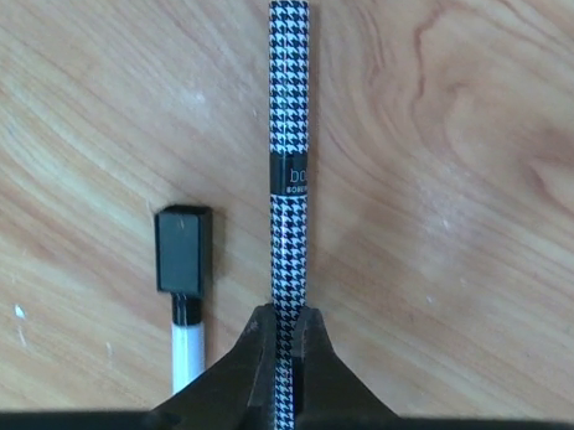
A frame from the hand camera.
Please work out how wide the black cap is. In mm, please. About 14 millimeters.
Compute the real length of the black cap. In mm, please. About 24 millimeters.
Camera-to-slim black-and-white houndstooth pen range in mm? About 123 millimeters.
Camera-to-black cap range in mm? About 136 millimeters.
